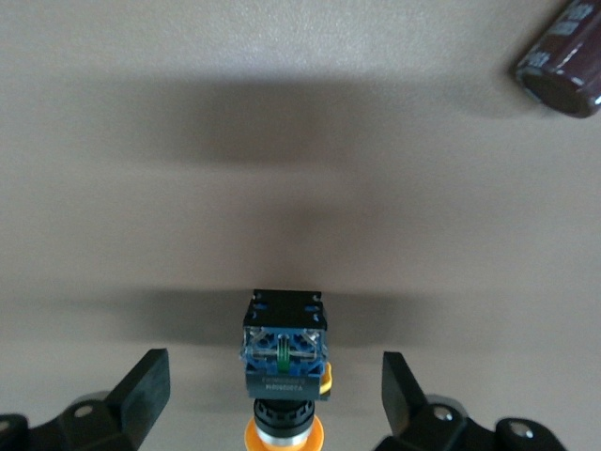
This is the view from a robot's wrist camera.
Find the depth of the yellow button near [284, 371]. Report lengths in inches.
6 inches
